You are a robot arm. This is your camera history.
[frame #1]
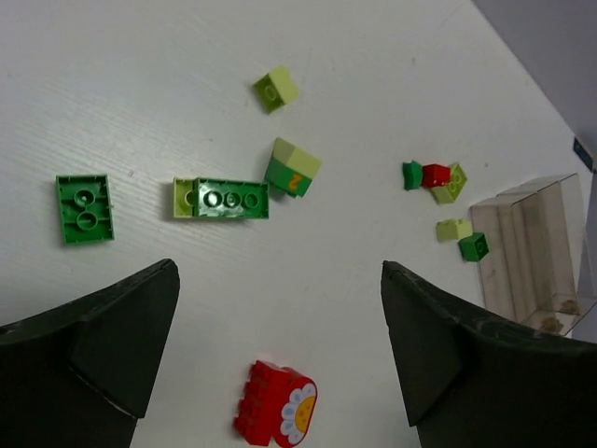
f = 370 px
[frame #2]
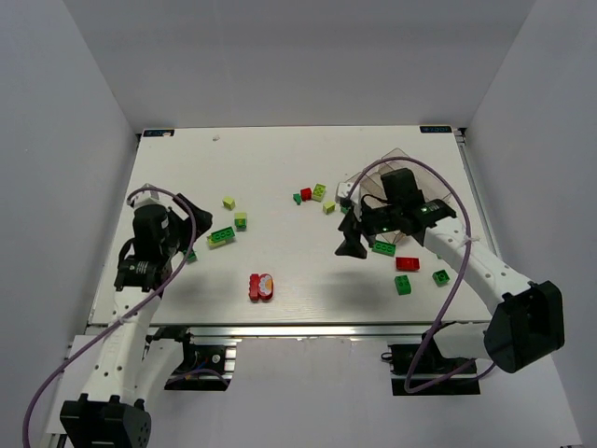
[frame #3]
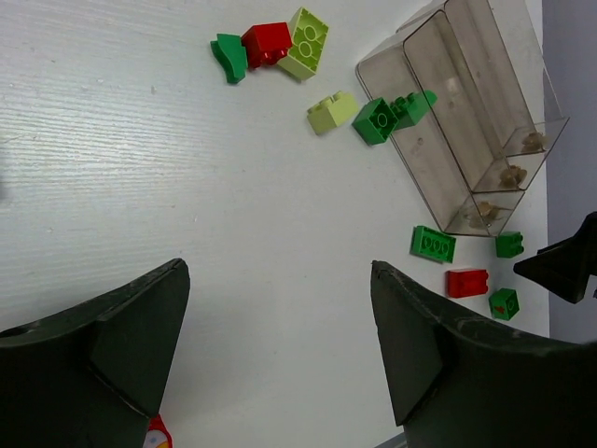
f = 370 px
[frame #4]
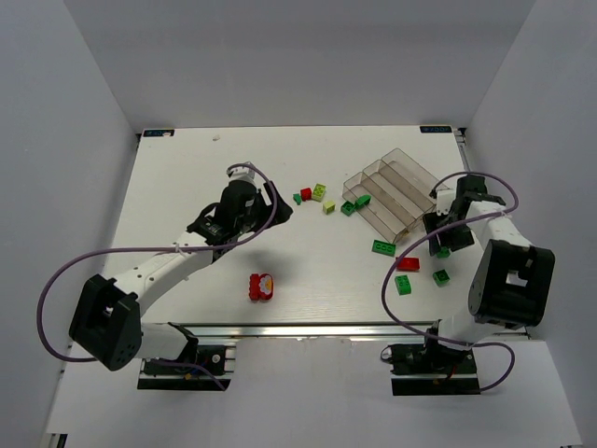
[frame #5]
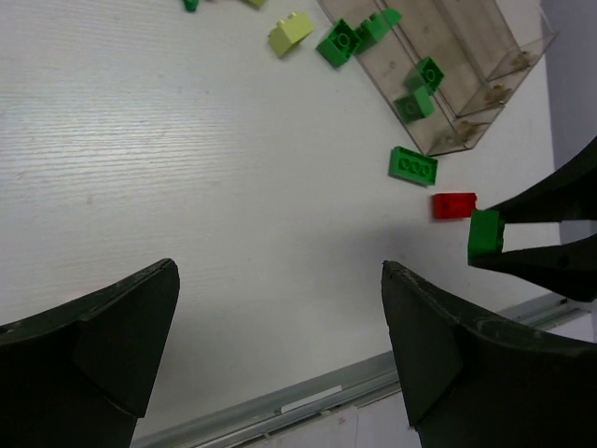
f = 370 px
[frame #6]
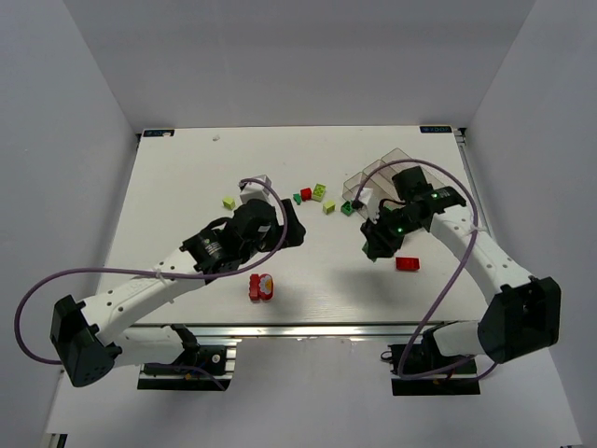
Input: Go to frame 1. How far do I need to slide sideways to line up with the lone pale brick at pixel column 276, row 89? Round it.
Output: 1 centimeter left
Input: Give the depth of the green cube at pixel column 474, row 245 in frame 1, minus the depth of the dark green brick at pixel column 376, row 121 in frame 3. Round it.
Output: 15 centimeters
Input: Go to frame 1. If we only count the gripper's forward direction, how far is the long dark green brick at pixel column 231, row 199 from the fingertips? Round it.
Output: 13 centimeters
